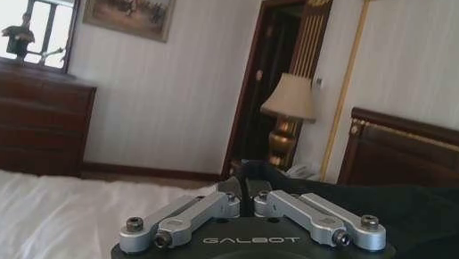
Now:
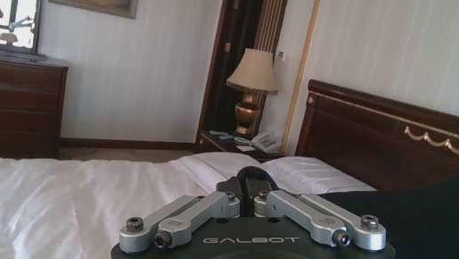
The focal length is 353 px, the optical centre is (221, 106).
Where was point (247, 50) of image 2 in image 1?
[283, 75]
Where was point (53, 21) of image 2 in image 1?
[85, 42]
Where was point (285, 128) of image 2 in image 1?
[324, 159]
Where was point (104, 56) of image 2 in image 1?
[133, 79]
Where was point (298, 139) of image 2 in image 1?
[339, 172]
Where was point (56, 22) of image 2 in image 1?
[88, 43]
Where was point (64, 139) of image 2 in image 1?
[88, 163]
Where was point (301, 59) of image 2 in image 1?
[342, 86]
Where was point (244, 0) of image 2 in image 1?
[278, 28]
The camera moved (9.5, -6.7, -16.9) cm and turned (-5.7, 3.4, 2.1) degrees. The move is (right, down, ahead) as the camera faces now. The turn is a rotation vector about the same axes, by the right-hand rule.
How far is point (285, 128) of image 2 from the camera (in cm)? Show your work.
In image 1: (324, 159)
Lens distortion: small
Without the rotation = (324, 159) rotated by (5.7, -3.4, -2.1) degrees = (302, 120)
Shift in x = 302 - 285 = 17 px
Pixels from centre = 302 - 221 = 81 px
Depth = (focal length * move right - pixels from centre * move ahead) / shift = (353 * 9.5 - 81 * (-16.9)) / 17 = (3353.5 - (-1368.9)) / 17 = 4722.4 / 17 = 277.8 cm
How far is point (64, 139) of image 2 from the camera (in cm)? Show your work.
In image 1: (88, 163)
Lens distortion: small
Without the rotation = (88, 163) rotated by (5.7, -3.4, -2.1) degrees = (67, 134)
Shift in y = 134 - 139 = -5 px, too small to triangulate
Depth by eye: about 346.2 cm
